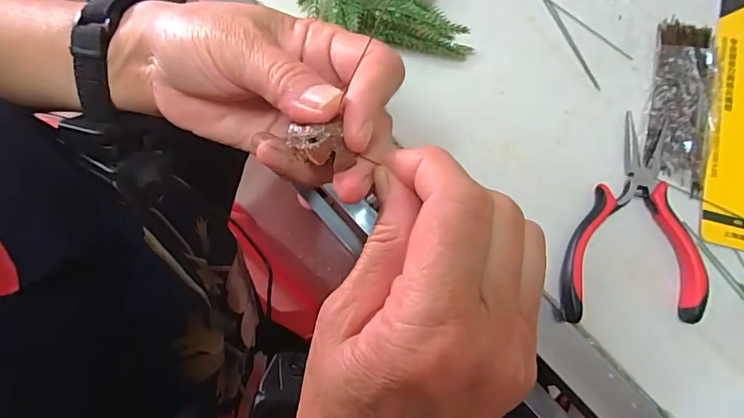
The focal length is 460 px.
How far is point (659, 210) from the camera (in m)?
0.279
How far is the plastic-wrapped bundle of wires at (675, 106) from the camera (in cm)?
30.6
